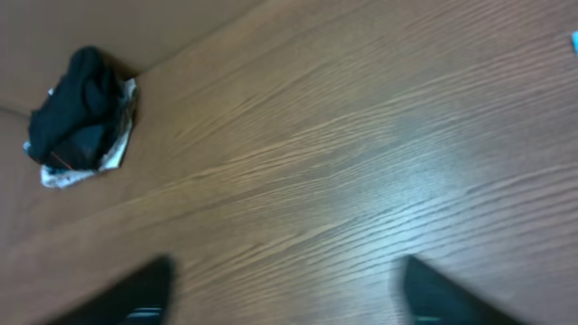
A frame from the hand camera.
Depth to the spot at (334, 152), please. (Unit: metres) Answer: 0.457 metres
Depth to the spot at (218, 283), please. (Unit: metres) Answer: 0.473 metres
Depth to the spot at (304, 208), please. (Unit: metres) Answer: 0.447 metres
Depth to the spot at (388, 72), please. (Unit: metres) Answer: 0.459 metres
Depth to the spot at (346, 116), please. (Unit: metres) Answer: 0.468 metres
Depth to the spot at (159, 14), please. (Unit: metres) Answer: 0.666 metres
